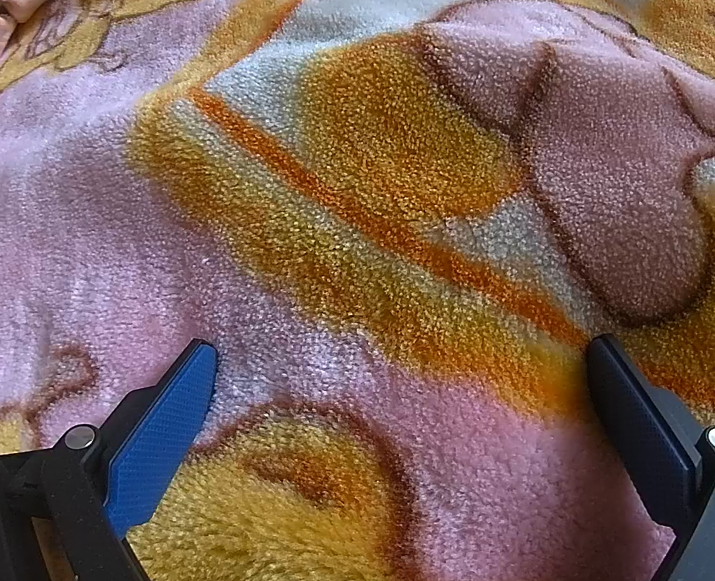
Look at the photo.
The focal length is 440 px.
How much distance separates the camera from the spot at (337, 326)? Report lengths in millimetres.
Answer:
I'd estimate 99 millimetres.
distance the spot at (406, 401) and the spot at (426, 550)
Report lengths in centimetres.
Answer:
About 3.2 centimetres apart.
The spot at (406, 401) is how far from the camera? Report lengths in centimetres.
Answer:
9.0 centimetres, roughly.
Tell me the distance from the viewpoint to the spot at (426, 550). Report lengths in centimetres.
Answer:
It's roughly 7.7 centimetres from the lens.
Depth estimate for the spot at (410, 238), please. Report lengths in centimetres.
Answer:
Maybe 10.6 centimetres.
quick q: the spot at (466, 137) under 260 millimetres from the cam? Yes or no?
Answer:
Yes
